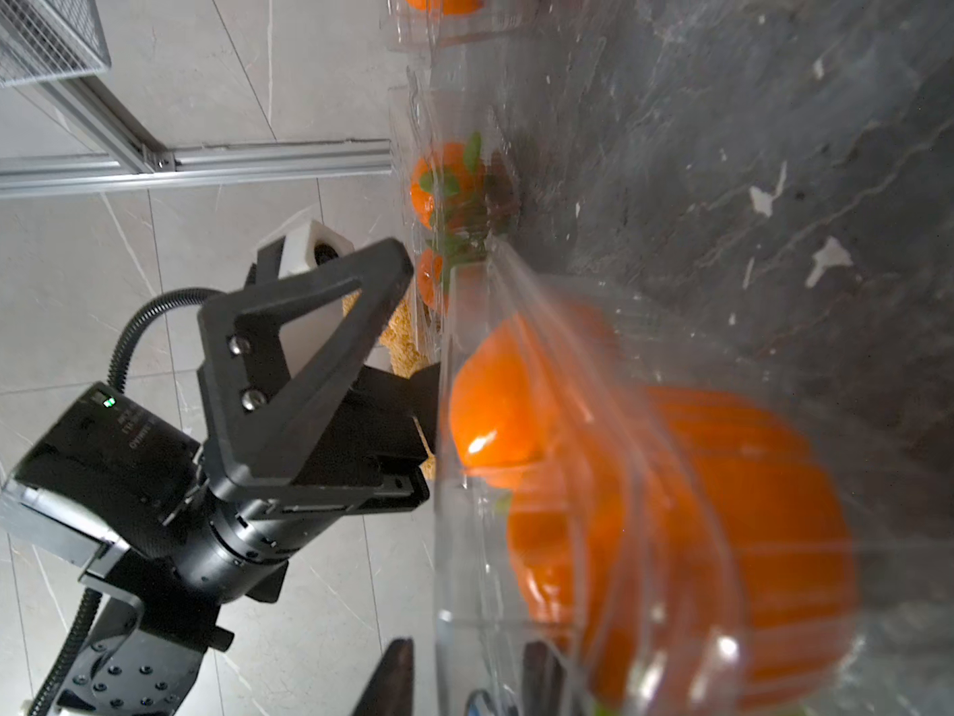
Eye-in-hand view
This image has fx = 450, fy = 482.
<question>If the gripper moves 180 mm in the direction it points, is it still short of the orange at (444, 168), or not?</question>
<answer>yep</answer>
<question>Give me the side offset to the orange at (444, 168), measured from the fingertips. Tell me briefly.</question>
<answer>About 22 mm left, I think.</answer>
<question>What is the up/down distance the TCP must travel in the tool frame to align with the orange at (444, 168)? Tell me briefly.</question>
<answer>Shift 84 mm up to line up.</answer>
